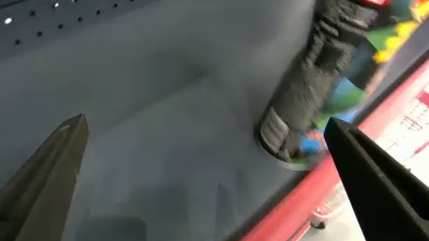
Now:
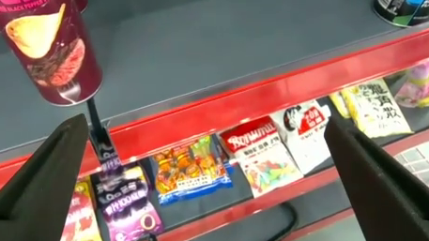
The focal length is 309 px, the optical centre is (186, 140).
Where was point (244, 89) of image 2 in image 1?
out of view
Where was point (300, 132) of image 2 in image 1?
hidden
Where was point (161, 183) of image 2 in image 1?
out of view
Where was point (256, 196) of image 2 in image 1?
out of view
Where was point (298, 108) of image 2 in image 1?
hidden
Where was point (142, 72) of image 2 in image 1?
out of view
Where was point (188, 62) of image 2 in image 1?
out of view
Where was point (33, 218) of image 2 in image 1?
on the gripper
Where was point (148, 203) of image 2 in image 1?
out of view
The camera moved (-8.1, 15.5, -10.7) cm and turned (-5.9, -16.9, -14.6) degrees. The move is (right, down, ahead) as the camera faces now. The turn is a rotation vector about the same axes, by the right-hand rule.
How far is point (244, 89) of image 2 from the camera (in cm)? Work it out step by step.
In image 1: out of view, so can't triangulate
Depth ~ 30.3 cm
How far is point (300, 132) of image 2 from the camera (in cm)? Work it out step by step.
In image 1: hidden, so can't triangulate
Depth ~ 71.0 cm
